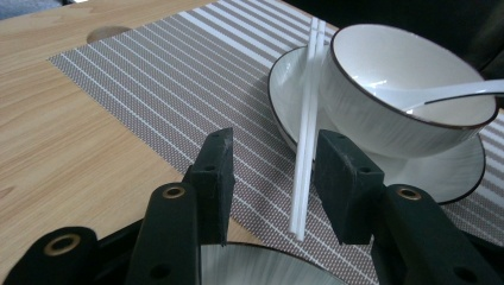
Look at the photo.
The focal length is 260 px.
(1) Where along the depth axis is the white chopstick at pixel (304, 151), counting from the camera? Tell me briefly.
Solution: About 16.0 centimeters.
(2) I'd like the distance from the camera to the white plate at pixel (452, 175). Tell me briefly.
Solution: 19.2 centimeters.
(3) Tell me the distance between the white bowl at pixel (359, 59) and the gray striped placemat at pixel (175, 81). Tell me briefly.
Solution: It comes to 16.2 centimeters.
